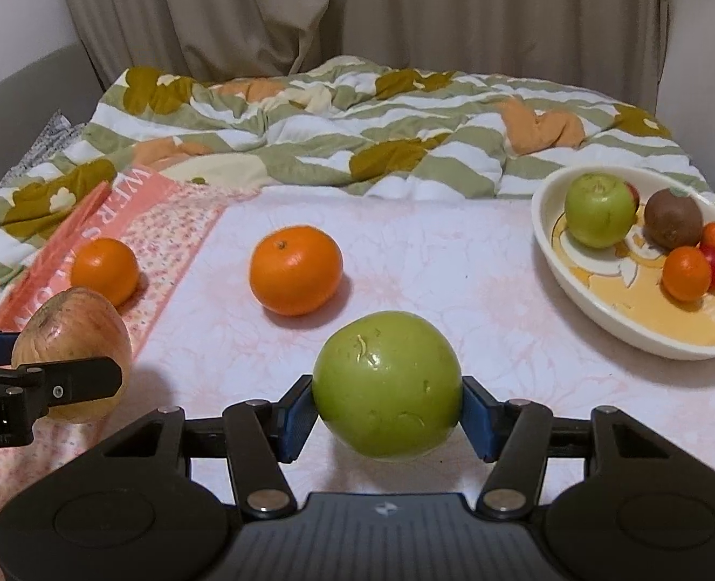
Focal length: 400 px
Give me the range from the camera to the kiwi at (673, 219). Around 22.5cm.
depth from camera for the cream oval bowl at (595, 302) Around 18.7cm.
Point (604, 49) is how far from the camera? Around 100.9cm.
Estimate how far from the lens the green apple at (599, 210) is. Around 22.8cm.
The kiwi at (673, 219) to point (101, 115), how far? Around 126.8cm.
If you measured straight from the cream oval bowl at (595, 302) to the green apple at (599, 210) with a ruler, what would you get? Around 7.9cm.
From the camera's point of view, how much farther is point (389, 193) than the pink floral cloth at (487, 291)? Around 34.1cm.
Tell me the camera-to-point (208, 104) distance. Around 91.4cm.
